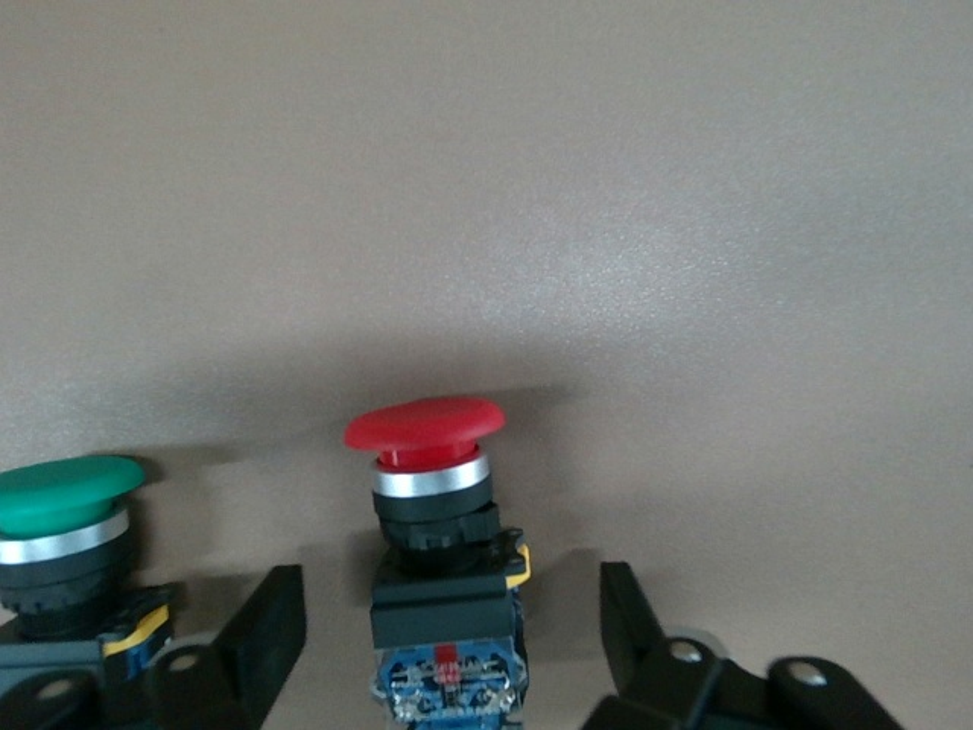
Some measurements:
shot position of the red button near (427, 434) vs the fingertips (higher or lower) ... Higher
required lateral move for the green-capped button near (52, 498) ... Left
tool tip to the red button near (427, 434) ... 4.9 cm
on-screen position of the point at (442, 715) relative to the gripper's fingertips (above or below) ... Below
